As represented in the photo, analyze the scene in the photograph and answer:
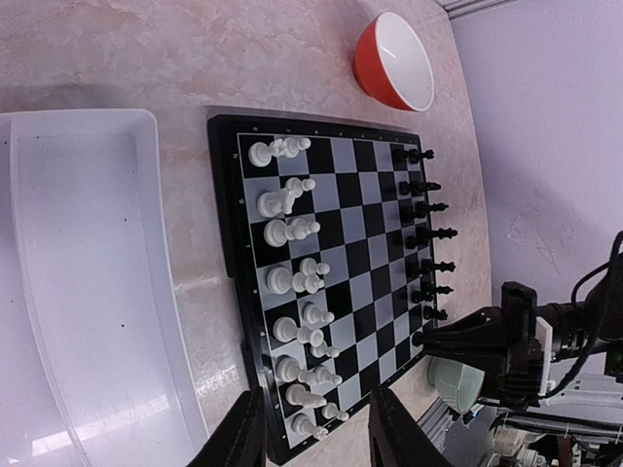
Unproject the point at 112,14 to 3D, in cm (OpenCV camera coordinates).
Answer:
(-13.8, -15.1, 17.5)

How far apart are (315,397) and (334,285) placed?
0.315 feet

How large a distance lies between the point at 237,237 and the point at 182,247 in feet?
0.124

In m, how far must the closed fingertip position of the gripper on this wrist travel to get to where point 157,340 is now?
0.147

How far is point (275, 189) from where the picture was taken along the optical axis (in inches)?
9.93

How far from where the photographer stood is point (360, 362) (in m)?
0.317

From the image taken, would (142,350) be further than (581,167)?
No

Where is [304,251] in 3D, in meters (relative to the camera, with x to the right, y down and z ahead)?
(-0.007, 0.014, 0.270)

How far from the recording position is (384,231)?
347mm

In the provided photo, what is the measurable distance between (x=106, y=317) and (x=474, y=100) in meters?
0.787

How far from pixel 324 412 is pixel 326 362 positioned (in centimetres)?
4.7

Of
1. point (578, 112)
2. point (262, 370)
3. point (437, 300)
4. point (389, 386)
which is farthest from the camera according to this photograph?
point (578, 112)

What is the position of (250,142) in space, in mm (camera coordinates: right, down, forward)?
(-44, -65, 238)

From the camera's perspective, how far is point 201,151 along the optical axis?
0.750 feet

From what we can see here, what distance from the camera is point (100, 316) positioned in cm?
17.4

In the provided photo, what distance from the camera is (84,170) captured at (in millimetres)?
170

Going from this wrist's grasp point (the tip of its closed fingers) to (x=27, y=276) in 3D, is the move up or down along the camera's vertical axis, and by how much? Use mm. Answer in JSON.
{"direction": "up", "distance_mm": 27}

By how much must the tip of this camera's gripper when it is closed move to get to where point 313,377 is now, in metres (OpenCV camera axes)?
(0.000, 0.050, 0.136)

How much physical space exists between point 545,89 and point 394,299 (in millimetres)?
583

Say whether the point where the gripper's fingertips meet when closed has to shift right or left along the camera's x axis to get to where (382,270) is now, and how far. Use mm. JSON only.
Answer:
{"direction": "right", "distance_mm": 69}

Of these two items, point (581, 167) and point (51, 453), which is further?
point (581, 167)

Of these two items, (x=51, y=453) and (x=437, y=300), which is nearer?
(x=51, y=453)

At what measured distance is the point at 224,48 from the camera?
24.0cm

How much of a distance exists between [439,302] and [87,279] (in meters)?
0.443

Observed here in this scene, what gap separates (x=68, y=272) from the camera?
0.162m

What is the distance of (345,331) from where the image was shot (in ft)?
0.987

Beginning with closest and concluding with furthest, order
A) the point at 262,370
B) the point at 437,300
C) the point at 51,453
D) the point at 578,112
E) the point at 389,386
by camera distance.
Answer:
1. the point at 51,453
2. the point at 262,370
3. the point at 389,386
4. the point at 437,300
5. the point at 578,112
